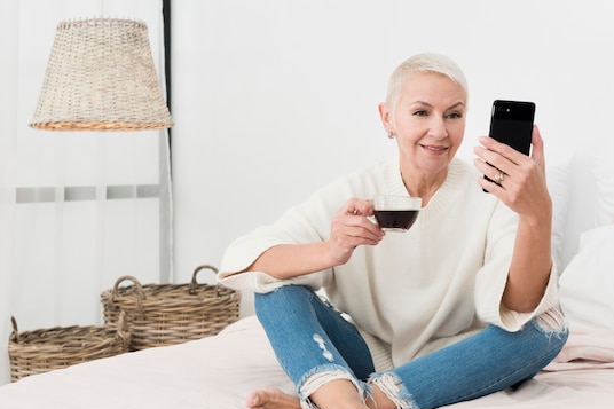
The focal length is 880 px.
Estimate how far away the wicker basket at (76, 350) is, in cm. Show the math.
Endpoints: (7, 349), (128, 346)
Physical size: about 38.2 cm
Apparent size = sqrt((128 - 7)^2 + (349 - 346)^2) = 121 px
Distance from the camera = focal length * physical size / apparent size = 880 * 38.2 / 121 = 277.8 cm
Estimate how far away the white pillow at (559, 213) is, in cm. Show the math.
Endpoints: (559, 151), (559, 274)
Physical size: about 38.7 cm
Apparent size = 274 - 151 = 123 px
Distance from the camera = focal length * physical size / apparent size = 880 * 38.7 / 123 = 276.9 cm
